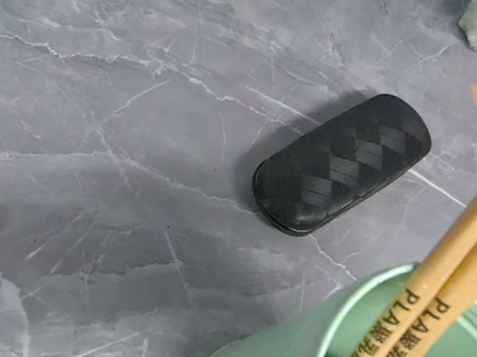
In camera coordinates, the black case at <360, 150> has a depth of thirty-one centimetres.
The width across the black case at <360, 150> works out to six centimetres.
